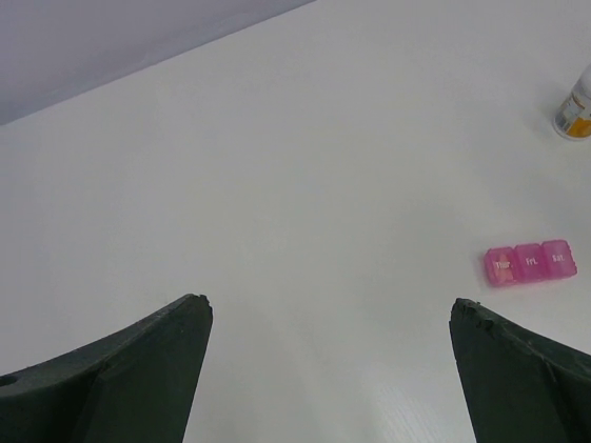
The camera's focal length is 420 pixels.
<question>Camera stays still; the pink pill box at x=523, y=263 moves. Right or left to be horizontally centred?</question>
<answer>Left.</answer>
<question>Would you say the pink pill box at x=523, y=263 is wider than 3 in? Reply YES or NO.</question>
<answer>NO.</answer>
